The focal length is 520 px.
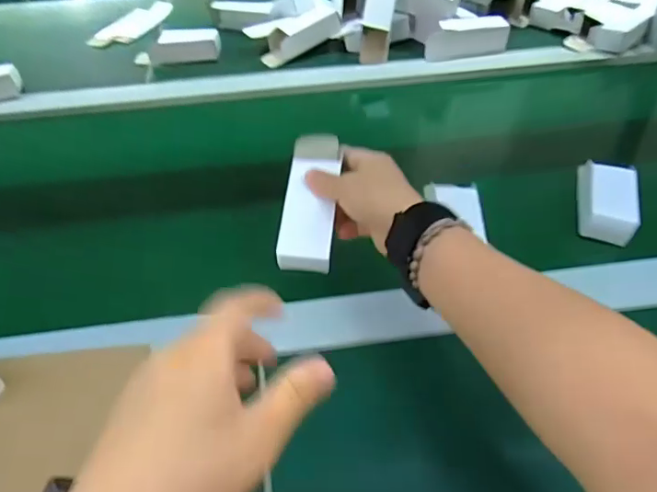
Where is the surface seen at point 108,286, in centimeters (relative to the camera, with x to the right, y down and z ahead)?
(-29.8, 5.5, 69.7)

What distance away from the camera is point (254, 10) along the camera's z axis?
88.4cm

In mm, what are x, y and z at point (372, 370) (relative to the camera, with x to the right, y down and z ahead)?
(41, 116, 482)

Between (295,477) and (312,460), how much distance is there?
0.066ft

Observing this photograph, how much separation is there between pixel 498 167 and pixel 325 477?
2.459 feet

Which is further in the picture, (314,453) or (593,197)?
(593,197)

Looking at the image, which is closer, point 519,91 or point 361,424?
point 361,424

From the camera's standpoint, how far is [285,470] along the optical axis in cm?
44.5

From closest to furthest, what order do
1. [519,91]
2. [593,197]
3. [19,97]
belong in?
1. [593,197]
2. [19,97]
3. [519,91]

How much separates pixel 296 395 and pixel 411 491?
0.867 feet

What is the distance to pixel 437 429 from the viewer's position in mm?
452

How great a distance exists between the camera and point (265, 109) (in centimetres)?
87.6

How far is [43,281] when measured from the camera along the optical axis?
2.043 ft

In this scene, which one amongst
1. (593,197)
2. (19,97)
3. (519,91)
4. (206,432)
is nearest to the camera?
(206,432)

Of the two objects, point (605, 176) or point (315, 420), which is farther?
point (605, 176)

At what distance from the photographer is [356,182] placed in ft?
1.305

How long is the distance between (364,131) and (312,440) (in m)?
0.693

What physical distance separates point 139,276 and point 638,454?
2.129 feet

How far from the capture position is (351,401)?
47.5 cm

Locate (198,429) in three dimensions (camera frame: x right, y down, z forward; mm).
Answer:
(-50, 70, 198)

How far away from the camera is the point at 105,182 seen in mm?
691

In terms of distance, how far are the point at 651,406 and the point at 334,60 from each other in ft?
2.411

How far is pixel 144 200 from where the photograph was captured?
738 mm
